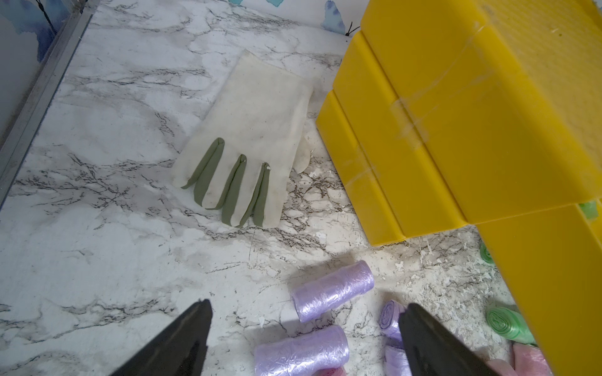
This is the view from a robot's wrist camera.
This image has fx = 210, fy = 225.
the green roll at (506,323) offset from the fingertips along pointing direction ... 119mm
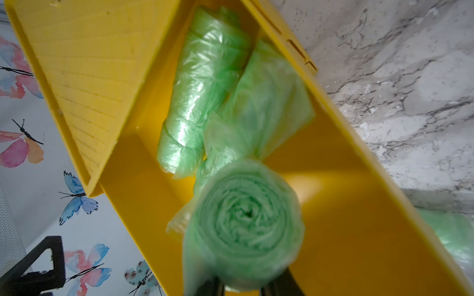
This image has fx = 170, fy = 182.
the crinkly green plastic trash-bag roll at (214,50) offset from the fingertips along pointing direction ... 38mm
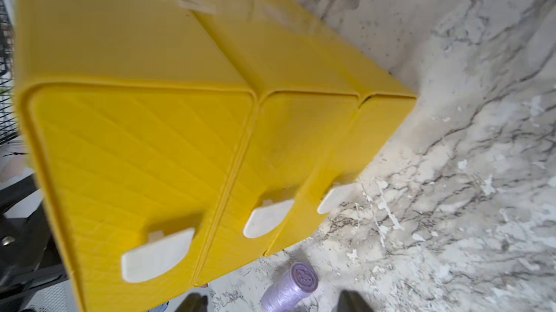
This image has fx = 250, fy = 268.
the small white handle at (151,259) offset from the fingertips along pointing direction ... 33mm
